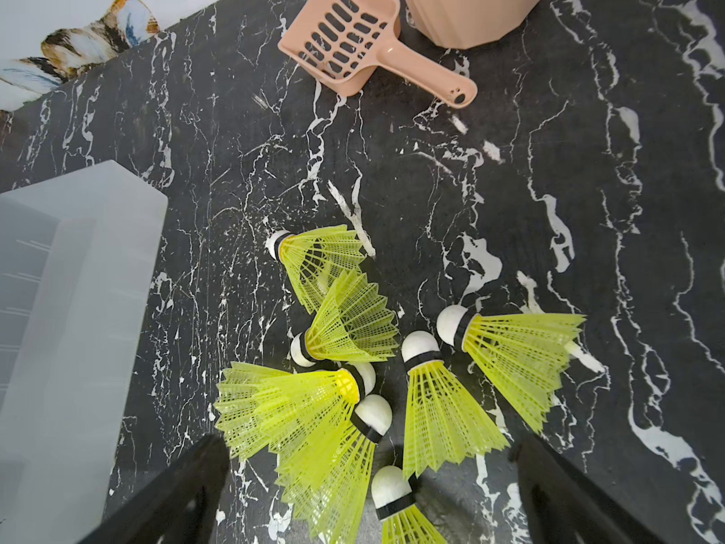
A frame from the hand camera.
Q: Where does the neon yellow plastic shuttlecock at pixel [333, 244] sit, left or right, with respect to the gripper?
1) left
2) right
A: 1
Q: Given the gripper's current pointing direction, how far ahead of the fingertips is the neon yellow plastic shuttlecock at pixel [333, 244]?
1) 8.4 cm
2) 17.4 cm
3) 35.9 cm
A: 2
